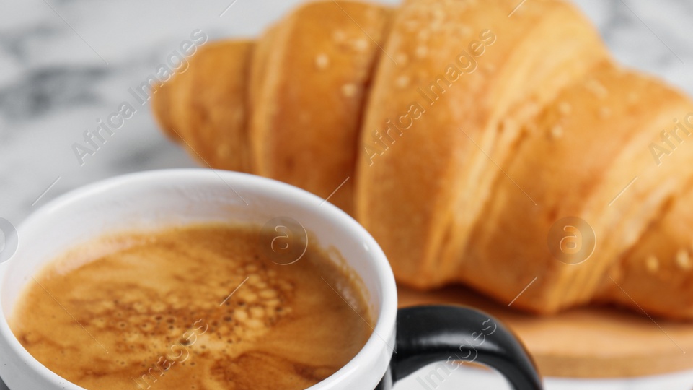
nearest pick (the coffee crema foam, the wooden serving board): the coffee crema foam
